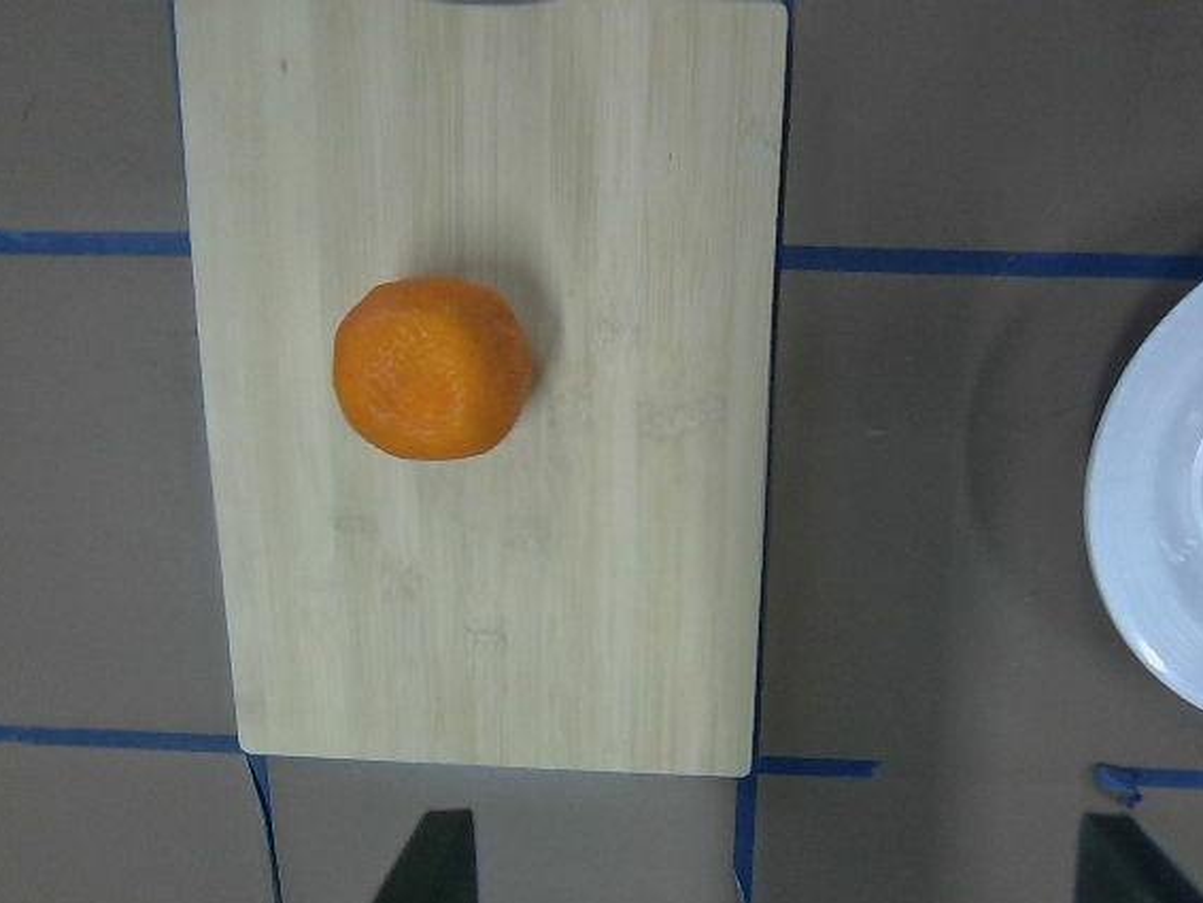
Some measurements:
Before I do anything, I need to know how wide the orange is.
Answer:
2.9 inches
